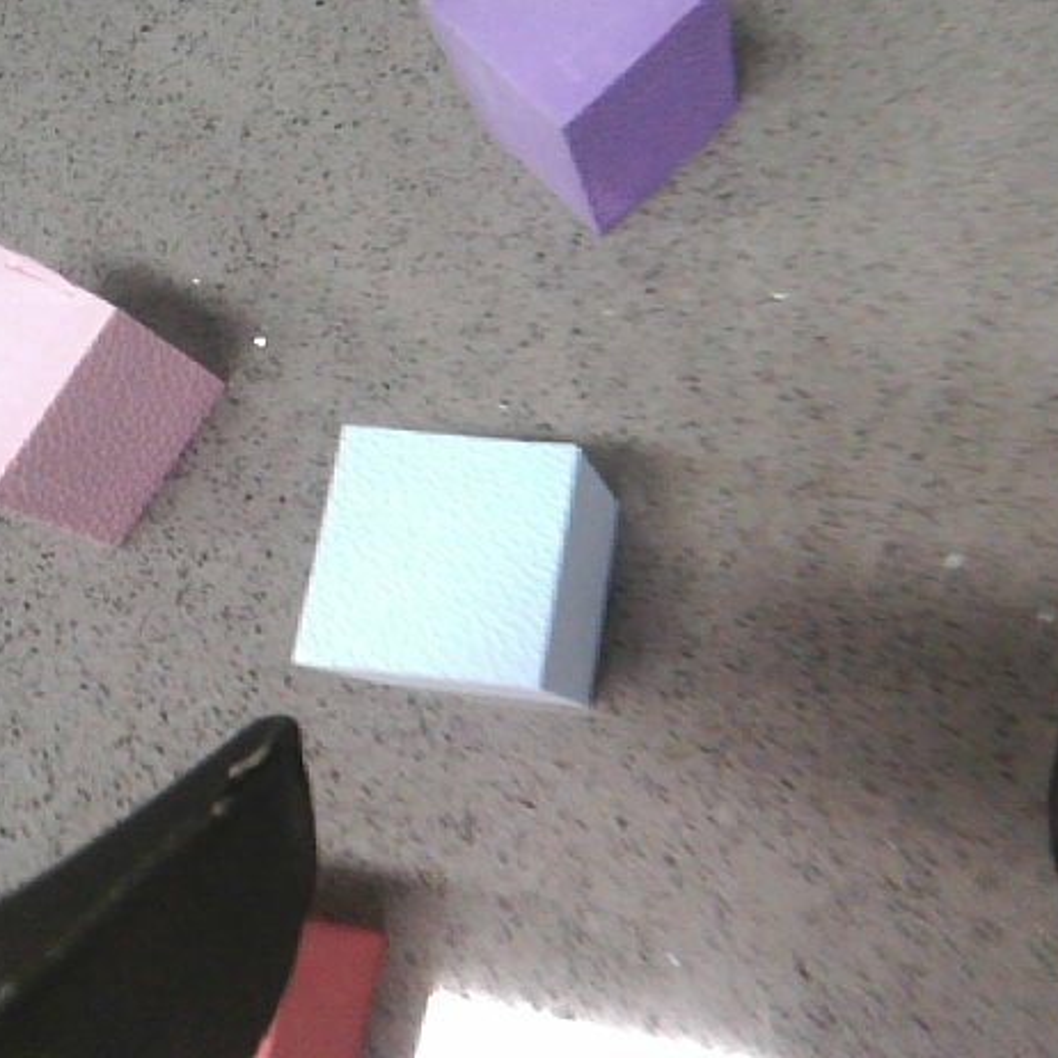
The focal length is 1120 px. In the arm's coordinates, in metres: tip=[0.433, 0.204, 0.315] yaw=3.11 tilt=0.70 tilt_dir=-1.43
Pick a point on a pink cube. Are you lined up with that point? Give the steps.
Pink cube: at (74, 406)
Going straight down, the gripper lands at: (804, 834)
Offset right in the picture ≈ -0.181 m
Offset up in the picture ≈ 0.108 m
Picture right, in the arm's axes = (cos(yaw), sin(yaw)) = (cos(3.11), sin(3.11)) = (-1.000, 0.032)
Picture up, in the arm's axes = (-sin(yaw), cos(yaw)) = (-0.032, -1.000)
Move = offset right × picture right + offset up × picture up = -0.181 × (-1.000, 0.032) + 0.108 × (-0.032, -1.000) = (0.178, -0.114) m
New position = tip + move = (0.433, 0.204) + (0.178, -0.114) = (0.611, 0.090) m
Length of the move = √(0.178² + (-0.114)²) = 0.211 m
Lined up (within 0.02 m)? 0.211 ≥ 0.02, so no
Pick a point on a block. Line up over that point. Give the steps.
Block: at (594, 62)
Going straight down, the gripper lands at: (804, 834)
Offset right in the picture ≈ -0.041 m
Offset up in the picture ≈ 0.194 m
Picture right, in the arm's axes = (cos(yaw), sin(yaw)) = (cos(3.11), sin(3.11)) = (-1.000, 0.032)
Picture up, in the arm's axes = (-sin(yaw), cos(yaw)) = (-0.032, -1.000)
Move = offset right × picture right + offset up × picture up = -0.041 × (-1.000, 0.032) + 0.194 × (-0.032, -1.000) = (0.035, -0.195) m
New position = tip + move = (0.433, 0.204) + (0.035, -0.195) = (0.468, 0.009) m
Length of the move = √(0.035² + (-0.195)²) = 0.198 m
Lined up already (within 0.02 m)? 0.198 ≥ 0.02, so no
